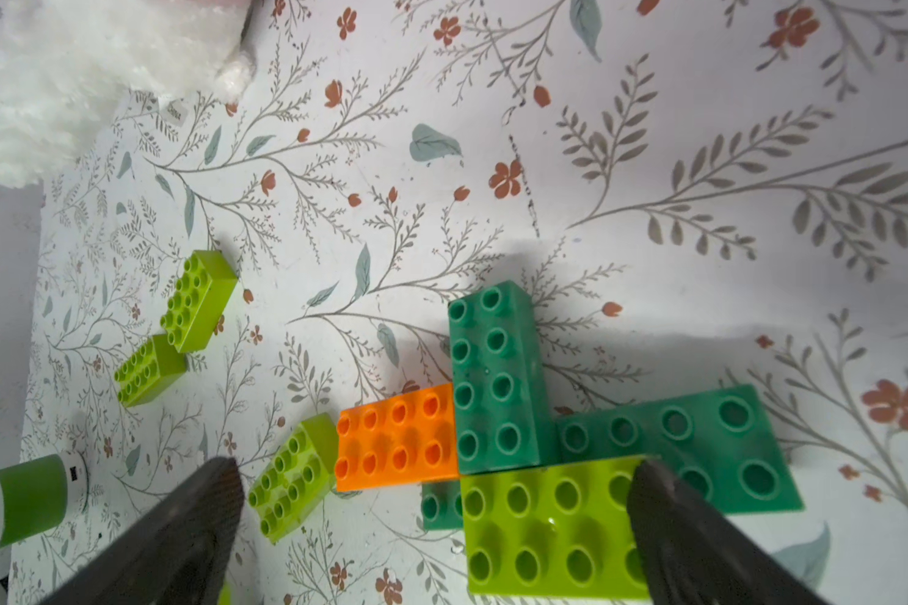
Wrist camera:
estimated depth of the orange brick at (397, 436) ... 0.17m
the lime brick at (548, 530) lateral offset ... 0.03m to the right
the orange brick at (397, 436) left or right of hand ... left
